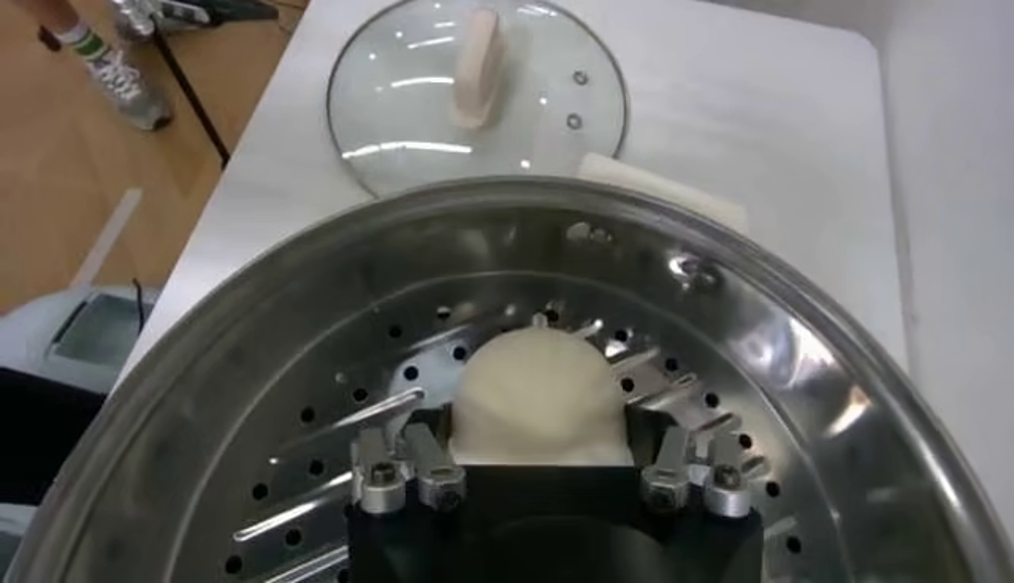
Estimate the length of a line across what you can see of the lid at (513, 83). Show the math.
True size ≈ 28.4 cm
Opposite edges: (327, 105), (620, 72)
Apparent size = sqrt((620 - 327)^2 + (105 - 72)^2) = 295 px
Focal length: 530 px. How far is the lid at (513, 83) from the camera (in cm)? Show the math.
Depth = focal length * true size / apparent size = 530 * 28.4 / 295 = 51.0 cm
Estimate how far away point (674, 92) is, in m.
0.521
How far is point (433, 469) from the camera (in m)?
0.153
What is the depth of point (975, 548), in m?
0.165
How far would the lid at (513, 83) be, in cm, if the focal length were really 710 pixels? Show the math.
Depth = focal length * true size / apparent size = 710 * 28.4 / 295 = 68.4 cm
